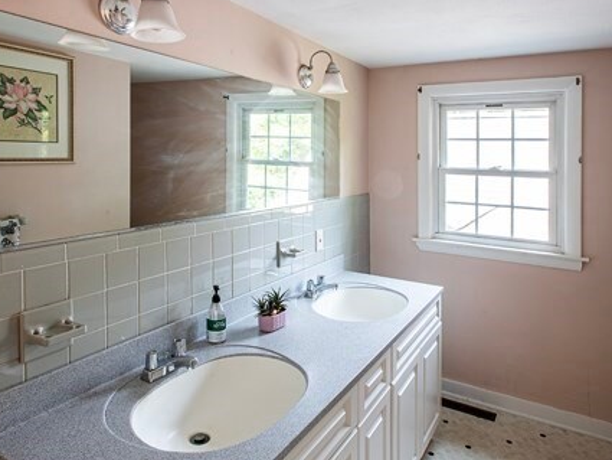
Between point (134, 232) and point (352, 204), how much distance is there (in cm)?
172

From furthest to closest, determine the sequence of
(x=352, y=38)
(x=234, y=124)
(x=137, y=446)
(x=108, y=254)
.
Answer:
(x=352, y=38), (x=234, y=124), (x=108, y=254), (x=137, y=446)

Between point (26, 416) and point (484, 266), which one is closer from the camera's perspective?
point (26, 416)

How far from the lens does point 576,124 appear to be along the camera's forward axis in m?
2.62

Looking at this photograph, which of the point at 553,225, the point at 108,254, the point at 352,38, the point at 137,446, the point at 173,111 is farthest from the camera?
the point at 553,225

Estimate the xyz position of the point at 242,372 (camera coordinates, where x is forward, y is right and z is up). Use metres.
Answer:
(1.61, -0.22, -0.49)

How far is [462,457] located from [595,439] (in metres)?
0.81

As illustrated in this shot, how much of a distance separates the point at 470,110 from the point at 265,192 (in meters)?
1.56

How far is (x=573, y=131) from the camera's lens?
2633 mm

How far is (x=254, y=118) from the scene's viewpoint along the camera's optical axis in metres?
2.05

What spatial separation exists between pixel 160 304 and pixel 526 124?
2372 millimetres

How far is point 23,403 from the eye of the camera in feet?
3.80

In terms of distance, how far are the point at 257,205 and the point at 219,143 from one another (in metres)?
0.34

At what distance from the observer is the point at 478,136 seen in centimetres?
299

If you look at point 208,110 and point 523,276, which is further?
point 523,276

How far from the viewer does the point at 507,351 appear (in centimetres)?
292

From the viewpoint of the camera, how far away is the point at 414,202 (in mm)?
3109

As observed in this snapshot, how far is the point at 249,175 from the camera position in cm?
205

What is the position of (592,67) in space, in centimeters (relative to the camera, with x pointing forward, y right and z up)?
(258, 153, 87)

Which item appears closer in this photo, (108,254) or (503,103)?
(108,254)

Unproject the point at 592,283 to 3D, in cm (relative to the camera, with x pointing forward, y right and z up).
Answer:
(267, 158, -29)

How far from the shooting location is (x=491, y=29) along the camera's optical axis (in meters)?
2.24

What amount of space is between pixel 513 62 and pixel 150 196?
227cm
